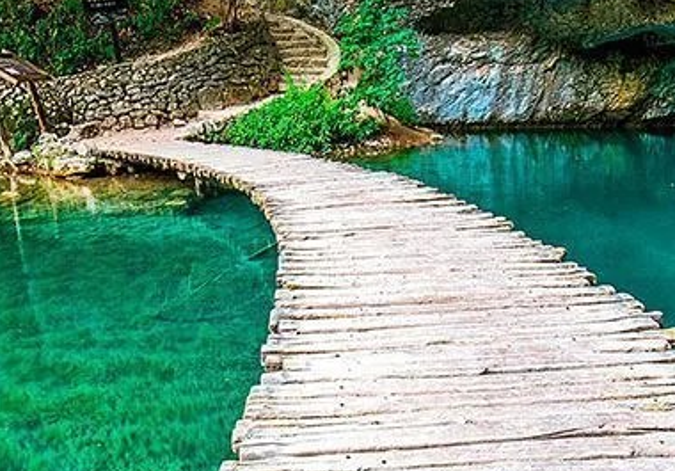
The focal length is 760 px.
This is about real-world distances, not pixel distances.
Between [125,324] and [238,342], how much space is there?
53.1 inches

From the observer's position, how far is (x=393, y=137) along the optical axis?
1678 centimetres

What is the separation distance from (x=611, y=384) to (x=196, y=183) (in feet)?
32.5

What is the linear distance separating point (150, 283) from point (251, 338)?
211 cm

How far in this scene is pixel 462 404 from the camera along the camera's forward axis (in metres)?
3.54

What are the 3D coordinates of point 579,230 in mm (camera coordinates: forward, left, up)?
(10192, -3247, 37)

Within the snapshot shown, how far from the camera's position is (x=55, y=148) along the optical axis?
579 inches

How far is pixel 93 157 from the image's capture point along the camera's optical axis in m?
13.9

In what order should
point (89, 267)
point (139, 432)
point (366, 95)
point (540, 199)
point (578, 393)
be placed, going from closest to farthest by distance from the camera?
point (578, 393) → point (139, 432) → point (89, 267) → point (540, 199) → point (366, 95)

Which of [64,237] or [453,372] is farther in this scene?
[64,237]

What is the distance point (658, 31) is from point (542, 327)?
565 inches

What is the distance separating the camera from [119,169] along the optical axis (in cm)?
1399

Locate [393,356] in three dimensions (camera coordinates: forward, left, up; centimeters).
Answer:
(418, -31, -68)

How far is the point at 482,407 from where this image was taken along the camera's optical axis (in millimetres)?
3485

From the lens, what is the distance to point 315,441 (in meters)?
3.27

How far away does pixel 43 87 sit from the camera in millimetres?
16249

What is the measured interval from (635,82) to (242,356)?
15390mm

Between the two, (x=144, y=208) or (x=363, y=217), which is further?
(x=144, y=208)

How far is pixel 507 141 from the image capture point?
1750 centimetres

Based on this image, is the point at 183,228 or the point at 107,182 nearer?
the point at 183,228

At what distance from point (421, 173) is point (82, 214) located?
5.77 m

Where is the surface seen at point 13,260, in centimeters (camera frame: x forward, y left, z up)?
(998, 413, -37)

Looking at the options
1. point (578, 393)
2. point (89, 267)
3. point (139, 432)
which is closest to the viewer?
point (578, 393)
